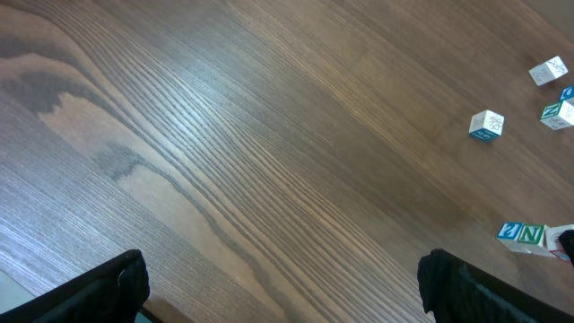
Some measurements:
farther from viewpoint the spot at (508,136) vs the spot at (13,120):
the spot at (508,136)
the spot at (465,222) depth estimate:
0.415 meters
the spot at (195,218) range from camera:
0.358 meters
the spot at (273,185) depth:
0.380 meters
depth to the spot at (296,197):
0.382 meters
depth to the spot at (321,229):
0.380 meters
